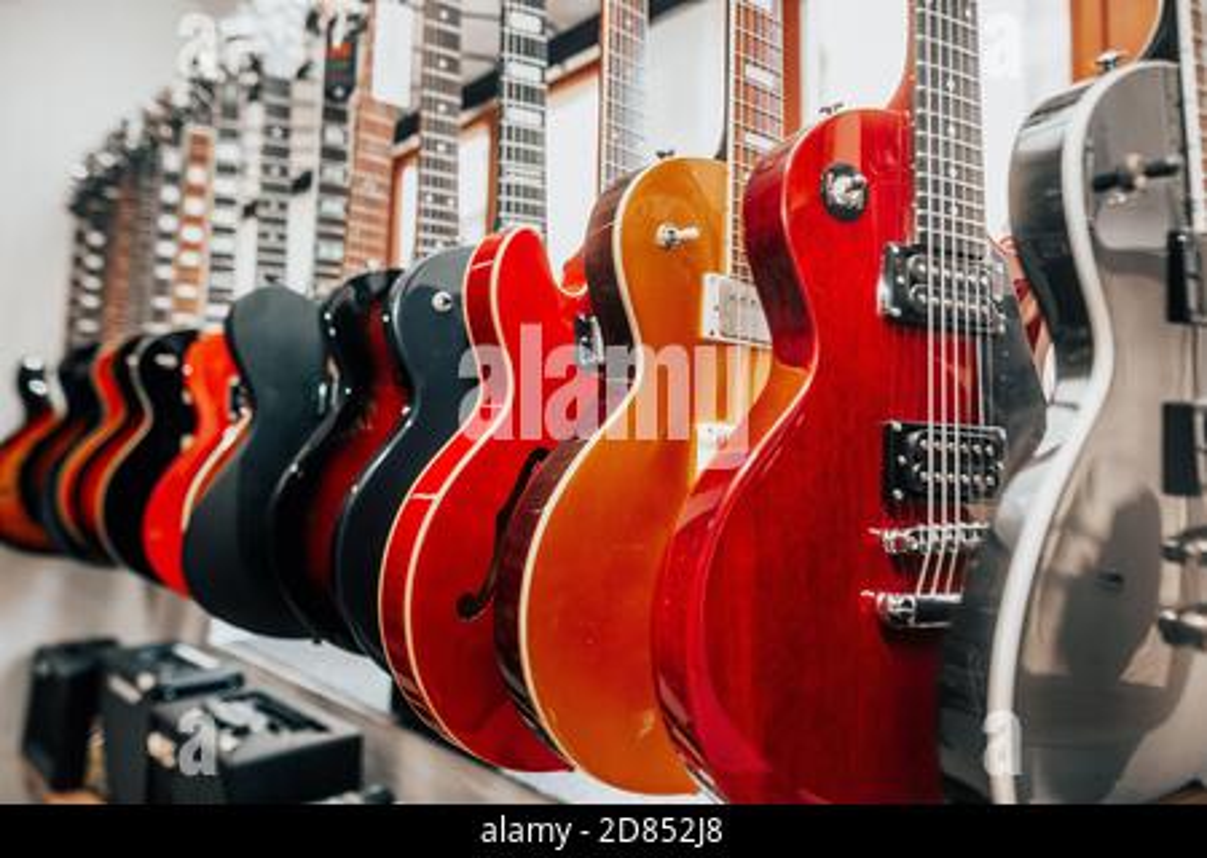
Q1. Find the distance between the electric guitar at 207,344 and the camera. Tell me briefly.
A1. The electric guitar at 207,344 lies at roughly 85.3 in from the camera.

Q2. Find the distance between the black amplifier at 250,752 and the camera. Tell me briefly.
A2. The black amplifier at 250,752 lies at roughly 80.6 in from the camera.

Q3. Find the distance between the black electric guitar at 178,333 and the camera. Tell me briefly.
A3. The black electric guitar at 178,333 lies at roughly 92.1 in from the camera.

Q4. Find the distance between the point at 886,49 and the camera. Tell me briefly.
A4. The point at 886,49 lies at roughly 63.5 in from the camera.

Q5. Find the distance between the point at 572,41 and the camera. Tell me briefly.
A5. The point at 572,41 lies at roughly 81.2 in from the camera.

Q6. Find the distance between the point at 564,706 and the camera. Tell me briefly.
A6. The point at 564,706 lies at roughly 49.0 in from the camera.

